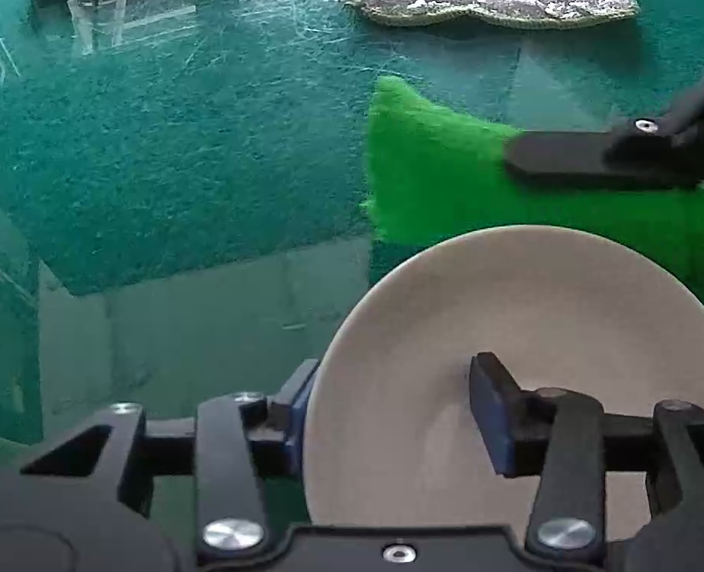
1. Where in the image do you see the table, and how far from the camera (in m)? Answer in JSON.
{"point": [164, 136], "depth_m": 0.228}
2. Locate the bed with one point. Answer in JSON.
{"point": null}
